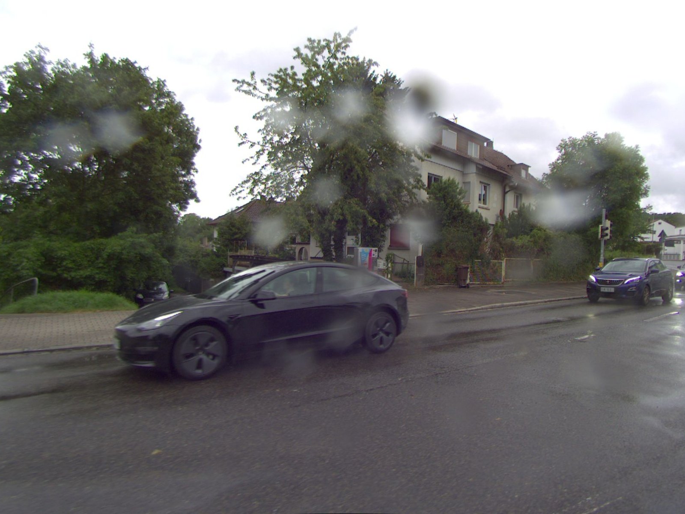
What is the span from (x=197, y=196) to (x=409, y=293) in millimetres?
35713

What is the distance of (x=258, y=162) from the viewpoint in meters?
21.8

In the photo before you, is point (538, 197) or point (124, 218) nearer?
point (124, 218)

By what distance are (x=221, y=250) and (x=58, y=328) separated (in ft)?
90.2

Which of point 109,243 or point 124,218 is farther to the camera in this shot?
point 124,218

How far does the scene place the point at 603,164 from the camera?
23.1m

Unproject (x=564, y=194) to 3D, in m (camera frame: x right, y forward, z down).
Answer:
(14.27, 26.83, -3.87)

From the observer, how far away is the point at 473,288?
1639 cm

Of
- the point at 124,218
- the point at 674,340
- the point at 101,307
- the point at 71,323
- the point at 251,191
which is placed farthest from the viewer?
the point at 124,218

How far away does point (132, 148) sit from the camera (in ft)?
65.7

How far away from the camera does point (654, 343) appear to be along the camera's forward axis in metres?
7.45

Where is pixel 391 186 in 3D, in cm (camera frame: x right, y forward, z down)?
(213, 1834, -293)

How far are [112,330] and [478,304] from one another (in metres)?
9.83

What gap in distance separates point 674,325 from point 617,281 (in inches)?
234

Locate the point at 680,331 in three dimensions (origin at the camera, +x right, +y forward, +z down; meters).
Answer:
(6.91, 8.48, 1.47)

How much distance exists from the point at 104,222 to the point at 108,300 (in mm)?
11578

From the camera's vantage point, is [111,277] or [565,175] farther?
[565,175]

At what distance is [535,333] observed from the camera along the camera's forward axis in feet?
27.1

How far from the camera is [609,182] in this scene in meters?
22.6

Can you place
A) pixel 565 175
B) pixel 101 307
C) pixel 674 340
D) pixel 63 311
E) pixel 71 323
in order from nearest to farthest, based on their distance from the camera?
pixel 674 340, pixel 71 323, pixel 63 311, pixel 101 307, pixel 565 175

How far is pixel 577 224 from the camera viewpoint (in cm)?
2702

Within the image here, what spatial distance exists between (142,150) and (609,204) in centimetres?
2453

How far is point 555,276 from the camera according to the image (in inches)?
884
